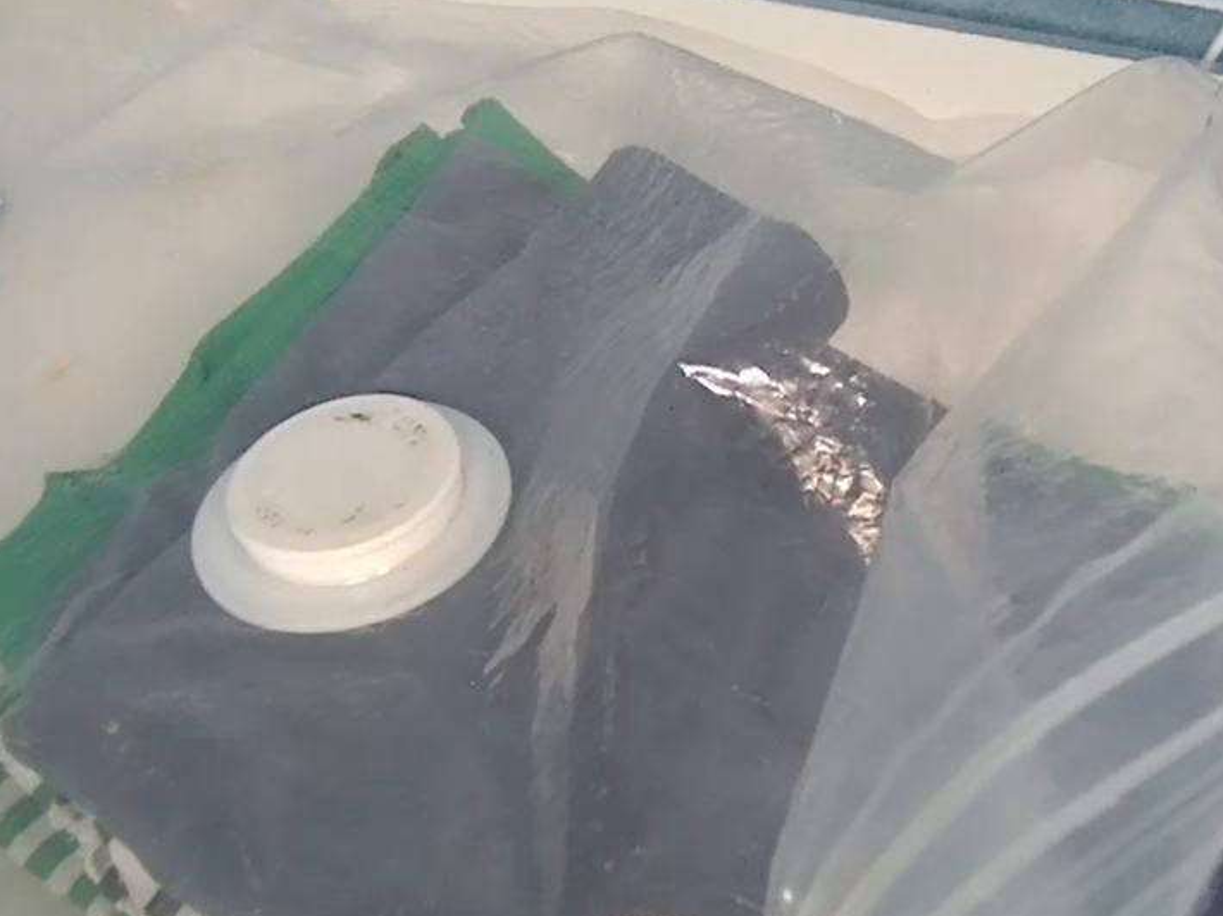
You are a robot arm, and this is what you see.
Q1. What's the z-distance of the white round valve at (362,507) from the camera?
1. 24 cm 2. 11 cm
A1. 1

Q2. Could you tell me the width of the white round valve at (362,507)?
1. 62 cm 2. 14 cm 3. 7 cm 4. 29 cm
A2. 3

